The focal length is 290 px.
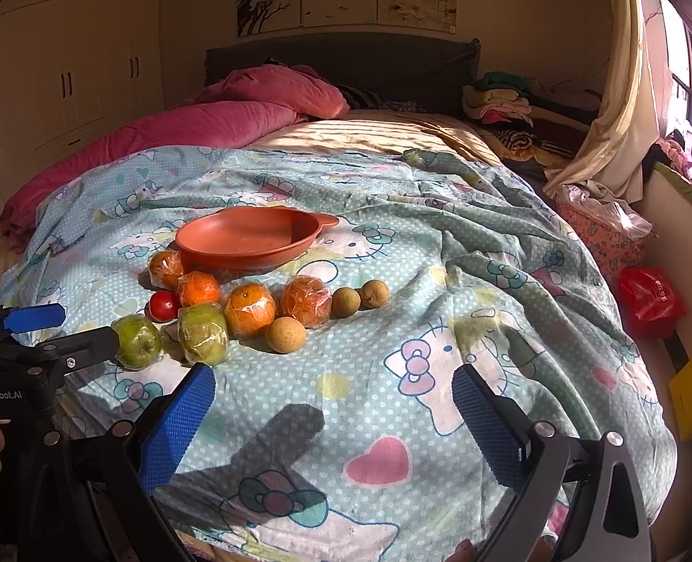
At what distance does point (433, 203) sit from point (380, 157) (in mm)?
321

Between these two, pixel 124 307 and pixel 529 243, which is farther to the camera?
pixel 529 243

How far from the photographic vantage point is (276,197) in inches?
15.80

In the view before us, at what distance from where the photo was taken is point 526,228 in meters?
0.288

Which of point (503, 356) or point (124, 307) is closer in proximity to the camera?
point (503, 356)

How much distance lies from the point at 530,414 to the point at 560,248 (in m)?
0.211

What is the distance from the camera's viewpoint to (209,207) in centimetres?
37.0

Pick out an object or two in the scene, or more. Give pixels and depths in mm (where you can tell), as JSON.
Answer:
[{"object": "red bag", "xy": [650, 301]}, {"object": "red tomato", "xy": [164, 305], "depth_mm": 219}, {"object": "empty orange-red plate", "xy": [251, 236], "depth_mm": 316}]

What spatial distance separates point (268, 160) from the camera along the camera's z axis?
1.834ft

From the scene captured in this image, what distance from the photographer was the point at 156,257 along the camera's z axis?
9.12 inches

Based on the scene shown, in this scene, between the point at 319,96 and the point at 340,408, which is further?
the point at 319,96

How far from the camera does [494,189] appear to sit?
1.409 feet

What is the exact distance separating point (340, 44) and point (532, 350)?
220.6 centimetres

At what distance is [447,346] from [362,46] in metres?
2.147

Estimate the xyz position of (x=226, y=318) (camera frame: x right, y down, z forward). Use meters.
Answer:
(-0.088, 0.027, 0.202)

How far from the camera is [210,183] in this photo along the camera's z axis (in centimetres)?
43.8

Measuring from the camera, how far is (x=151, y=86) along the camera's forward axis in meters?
1.882

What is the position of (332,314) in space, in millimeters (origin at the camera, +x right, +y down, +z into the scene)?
(-11, 26, 231)
